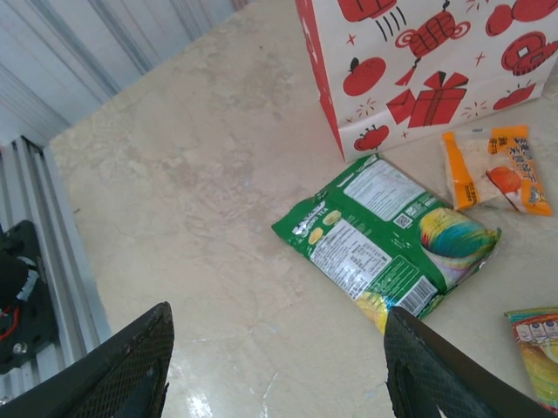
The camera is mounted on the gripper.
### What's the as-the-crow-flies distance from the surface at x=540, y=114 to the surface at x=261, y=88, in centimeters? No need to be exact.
33 cm.

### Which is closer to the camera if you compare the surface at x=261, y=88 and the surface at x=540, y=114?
The surface at x=540, y=114.

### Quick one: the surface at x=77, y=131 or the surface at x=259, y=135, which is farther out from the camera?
The surface at x=77, y=131.

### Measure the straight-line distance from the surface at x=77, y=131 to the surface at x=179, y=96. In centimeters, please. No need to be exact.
19 cm.

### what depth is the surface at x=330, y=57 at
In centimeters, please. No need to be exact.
27 cm.

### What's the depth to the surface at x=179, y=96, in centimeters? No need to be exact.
53 cm.

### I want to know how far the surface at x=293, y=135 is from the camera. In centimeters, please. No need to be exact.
42 cm.

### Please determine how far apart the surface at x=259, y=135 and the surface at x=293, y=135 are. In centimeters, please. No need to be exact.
5 cm.

